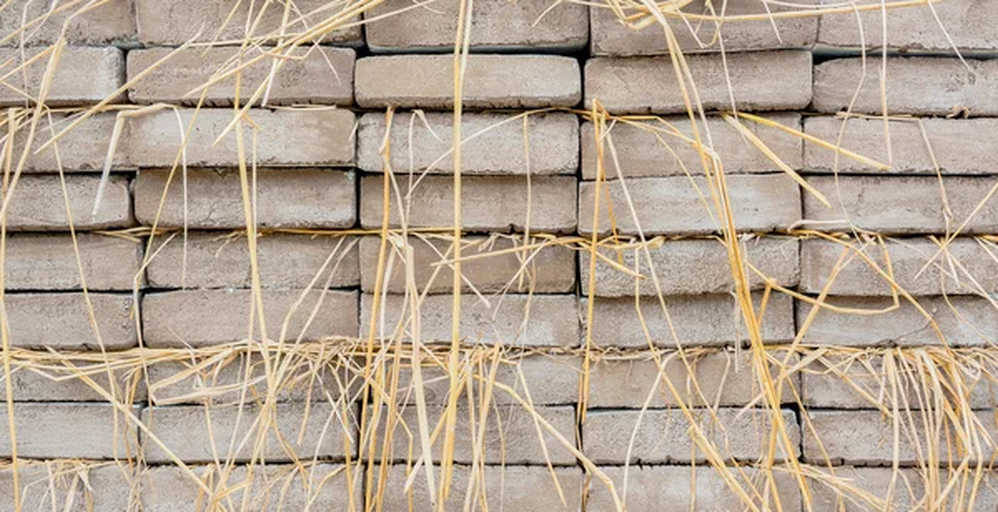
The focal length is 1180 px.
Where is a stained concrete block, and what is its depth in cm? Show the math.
Location: (476, 82)
Edges: (356, 82), (579, 82)
Size in the image = 579 - 356 = 223 px
True size: about 20.0 cm
Distance from the camera = focal length * true size / size in the image = 1180 * 20.0 / 223 = 105.8 cm
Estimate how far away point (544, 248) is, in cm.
108.8
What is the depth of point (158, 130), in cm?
107.0
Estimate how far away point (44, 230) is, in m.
1.097
